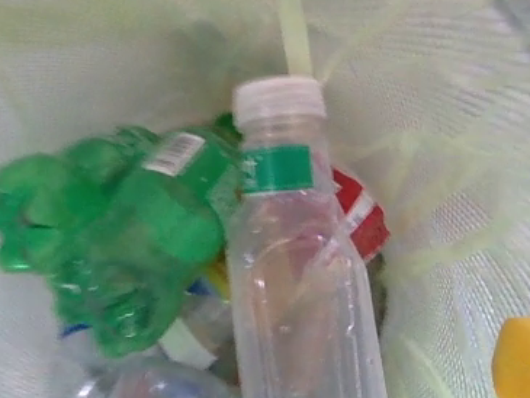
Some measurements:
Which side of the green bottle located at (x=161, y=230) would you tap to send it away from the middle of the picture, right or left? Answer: right
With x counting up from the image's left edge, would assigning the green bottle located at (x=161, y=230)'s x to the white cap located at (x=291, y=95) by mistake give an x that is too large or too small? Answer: too small
